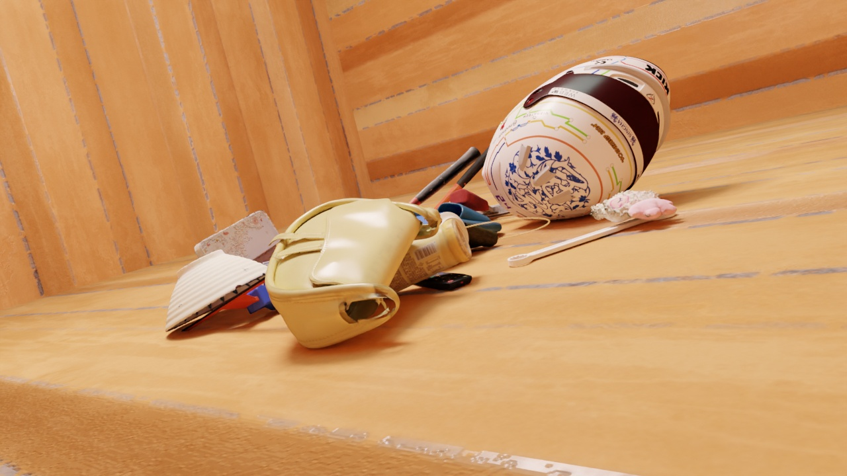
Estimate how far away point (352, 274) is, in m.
0.626
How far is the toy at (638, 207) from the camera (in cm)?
83.4
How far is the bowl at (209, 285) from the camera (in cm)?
90.6
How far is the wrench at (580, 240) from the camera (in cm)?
82.5
